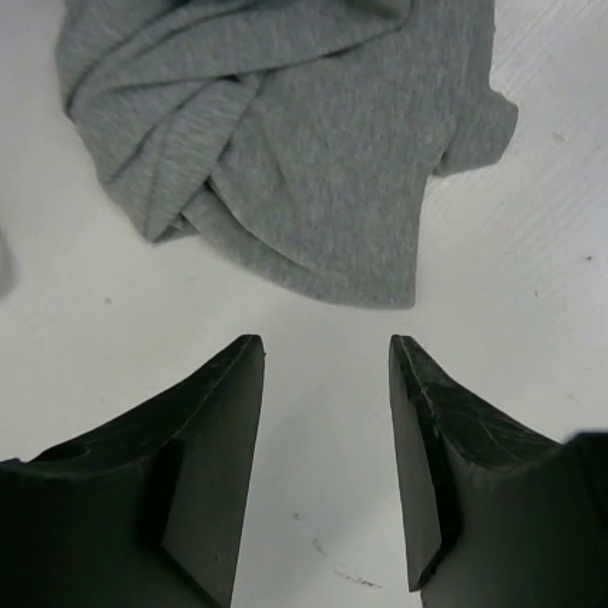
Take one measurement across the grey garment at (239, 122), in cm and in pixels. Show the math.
Real size ≈ 19.9 cm
Edge pixels: (76, 122), (514, 122)
Apparent size = 514 − 76 = 438 px
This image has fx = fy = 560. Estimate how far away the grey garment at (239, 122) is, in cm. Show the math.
Distance from the camera = focal length × real size / apparent size = 560 × 19.9 / 438 = 25.4 cm
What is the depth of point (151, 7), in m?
0.234
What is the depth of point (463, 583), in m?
0.066
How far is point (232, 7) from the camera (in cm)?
23.7
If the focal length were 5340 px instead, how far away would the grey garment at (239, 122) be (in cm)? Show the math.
Distance from the camera = focal length × real size / apparent size = 5340 × 19.9 / 438 = 242.6 cm
